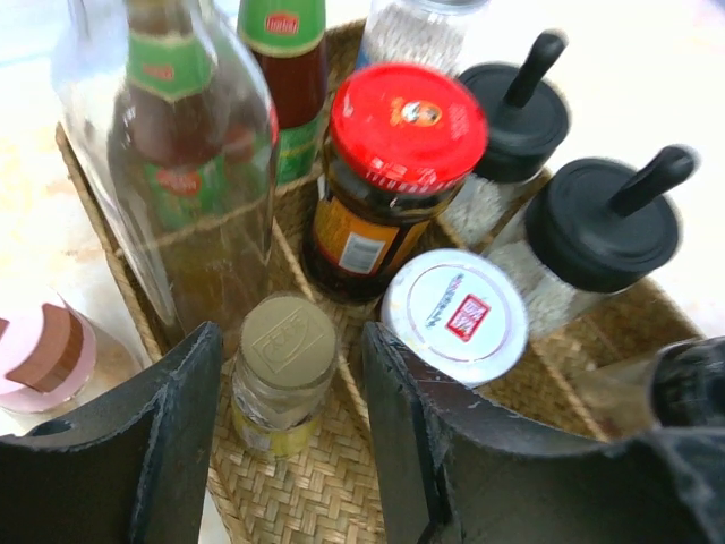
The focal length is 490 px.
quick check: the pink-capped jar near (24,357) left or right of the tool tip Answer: left
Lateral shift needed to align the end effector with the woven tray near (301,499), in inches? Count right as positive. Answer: 0.2
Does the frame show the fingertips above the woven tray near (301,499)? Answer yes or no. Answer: yes
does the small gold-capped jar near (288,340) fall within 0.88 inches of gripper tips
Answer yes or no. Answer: yes
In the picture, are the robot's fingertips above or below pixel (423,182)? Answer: below
